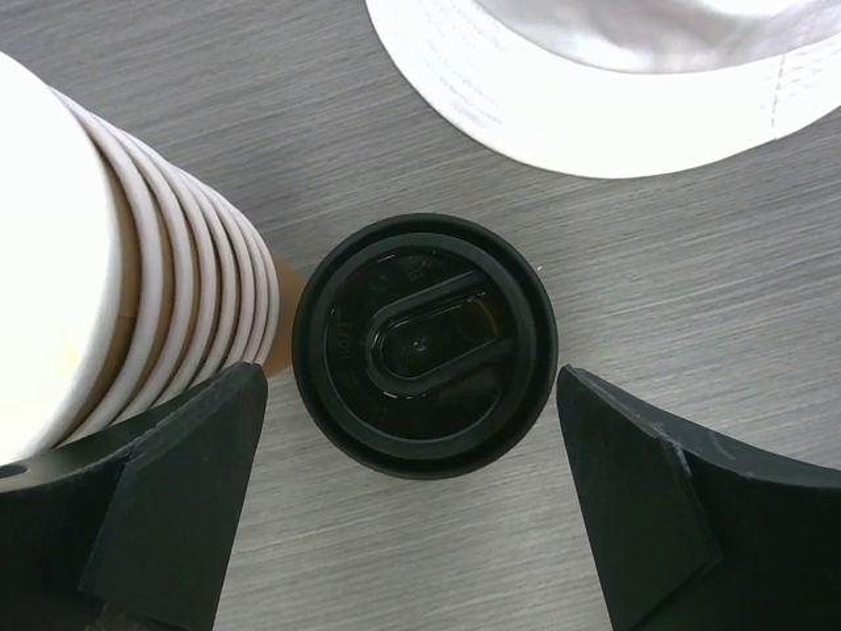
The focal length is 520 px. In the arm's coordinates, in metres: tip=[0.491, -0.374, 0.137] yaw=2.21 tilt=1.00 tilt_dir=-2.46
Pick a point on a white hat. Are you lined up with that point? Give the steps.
White hat: pixel (594, 88)
Going straight down, the gripper lands at: (412, 381)
Gap right in the image ≈ 0.081 m
Gap up in the image ≈ 0.136 m
Image right, in the arm's axes = (cos(yaw), sin(yaw)) = (cos(2.21), sin(2.21)) = (-0.597, 0.803)
Image up, in the arm's axes = (-sin(yaw), cos(yaw)) = (-0.803, -0.597)
Move = gap right * image right + gap up * image up = 0.081 * (-0.597, 0.803) + 0.136 * (-0.803, -0.597) = (-0.158, -0.016) m
Goal = tip + move = (0.491, -0.374) + (-0.158, -0.016) = (0.333, -0.390) m
Distance to move = sqrt((-0.158)^2 + (-0.016)^2) = 0.159 m
Lined up (within 0.02 m)? 0.159 >= 0.02, so no
